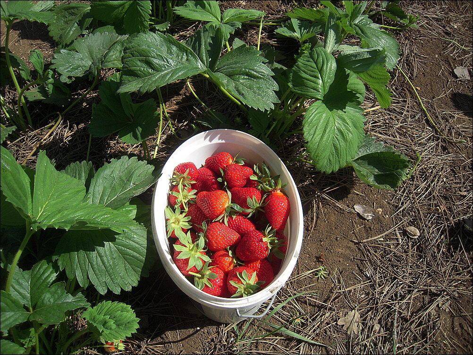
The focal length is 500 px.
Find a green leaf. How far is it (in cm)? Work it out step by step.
Location: (103, 257)
Edge pixels: (54, 253), (144, 257)
Size in pixels = √((144 − 54)² + (257 − 253)²) = 90 px
Actual size ≈ 10.5 cm
Distance from the camera = focal length × actual size ÷ size in pixels = 500 × 10.5 ÷ 90 = 58.3 cm
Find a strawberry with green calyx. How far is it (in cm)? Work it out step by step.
Location: (277, 207)
Edge pixels: (277, 180), (278, 231)
Size in pixels = √((278 − 277)² + (231 − 180)²) = 51 px
Actual size ≈ 5.9 cm
Distance from the camera = focal length × actual size ÷ size in pixels = 500 × 5.9 ÷ 51 = 57.8 cm
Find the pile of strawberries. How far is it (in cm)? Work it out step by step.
Location: (227, 225)
Edge pixels: (213, 156), (242, 296)
Size in pixels = √((242 − 213)² + (296 − 156)²) = 143 px
Actual size ≈ 16.9 cm
Distance from the camera = focal length × actual size ÷ size in pixels = 500 × 16.9 ÷ 143 = 59.1 cm
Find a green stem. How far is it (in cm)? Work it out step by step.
Location: (12, 72)
Edge pixels: (5, 21), (24, 129)
Size in pixels = √((24 − 5)² + (129 − 21)²) = 110 px
Actual size ≈ 14.9 cm
Distance from the camera = focal length × actual size ÷ size in pixels = 500 × 14.9 ÷ 110 = 67.7 cm
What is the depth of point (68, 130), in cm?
75.6
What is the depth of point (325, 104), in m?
0.633
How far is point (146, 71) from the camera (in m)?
0.603
